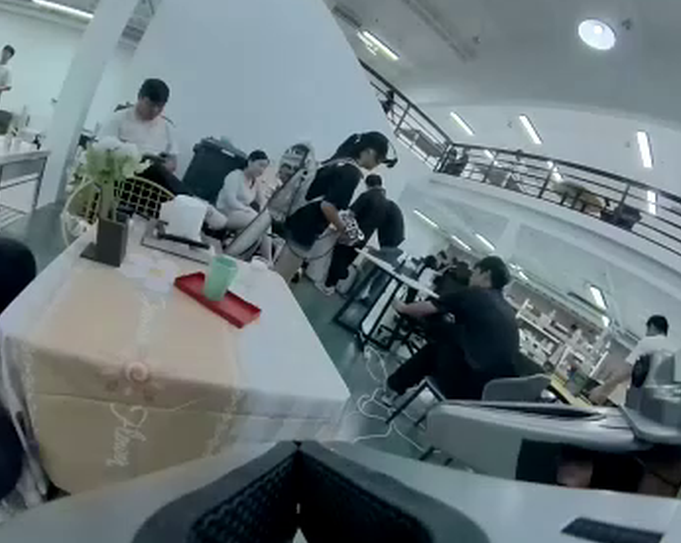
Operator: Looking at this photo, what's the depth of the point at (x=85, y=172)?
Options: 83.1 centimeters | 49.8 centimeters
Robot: 49.8 centimeters
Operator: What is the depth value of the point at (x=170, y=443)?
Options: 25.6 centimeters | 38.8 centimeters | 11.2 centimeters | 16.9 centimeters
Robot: 38.8 centimeters
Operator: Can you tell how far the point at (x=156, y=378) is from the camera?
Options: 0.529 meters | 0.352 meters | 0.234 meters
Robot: 0.352 meters
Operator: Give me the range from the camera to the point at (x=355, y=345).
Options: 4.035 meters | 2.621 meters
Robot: 2.621 meters
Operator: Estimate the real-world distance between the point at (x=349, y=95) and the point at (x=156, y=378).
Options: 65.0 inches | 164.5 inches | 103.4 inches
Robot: 164.5 inches
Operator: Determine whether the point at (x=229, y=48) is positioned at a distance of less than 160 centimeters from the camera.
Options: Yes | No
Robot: No
